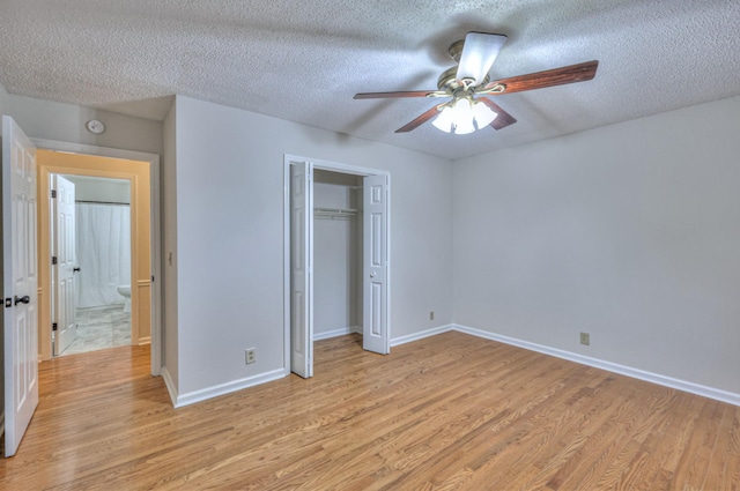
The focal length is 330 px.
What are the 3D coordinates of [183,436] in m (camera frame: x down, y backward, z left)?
(1.29, -2.23, 1.26)

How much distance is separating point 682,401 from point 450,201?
3169mm

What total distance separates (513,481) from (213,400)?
2.27 m

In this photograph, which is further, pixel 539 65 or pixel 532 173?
pixel 532 173

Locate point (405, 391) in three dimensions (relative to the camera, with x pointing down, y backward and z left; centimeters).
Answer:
(128, -290, -31)

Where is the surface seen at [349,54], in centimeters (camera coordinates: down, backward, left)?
(-120, -208, 13)

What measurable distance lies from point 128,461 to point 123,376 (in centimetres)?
154

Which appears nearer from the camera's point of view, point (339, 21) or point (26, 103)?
point (339, 21)

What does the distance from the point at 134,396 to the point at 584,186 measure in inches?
187

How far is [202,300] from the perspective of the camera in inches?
108

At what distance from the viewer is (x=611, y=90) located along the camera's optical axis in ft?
8.45

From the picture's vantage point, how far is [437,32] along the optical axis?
1857 millimetres

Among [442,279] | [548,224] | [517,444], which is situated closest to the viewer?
[517,444]

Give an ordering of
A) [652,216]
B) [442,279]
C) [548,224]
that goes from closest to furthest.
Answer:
[652,216] < [548,224] < [442,279]

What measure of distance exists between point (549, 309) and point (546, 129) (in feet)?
6.54

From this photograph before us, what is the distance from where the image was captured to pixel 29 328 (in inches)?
95.5

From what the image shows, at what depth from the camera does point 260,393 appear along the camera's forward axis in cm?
285

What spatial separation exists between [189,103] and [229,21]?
1164 mm

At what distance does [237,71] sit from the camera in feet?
7.51

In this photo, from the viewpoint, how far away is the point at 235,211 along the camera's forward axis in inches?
114

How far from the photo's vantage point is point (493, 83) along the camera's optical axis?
1919 millimetres

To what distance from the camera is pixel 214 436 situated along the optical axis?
2234mm

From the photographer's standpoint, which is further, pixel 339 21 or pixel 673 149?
pixel 673 149
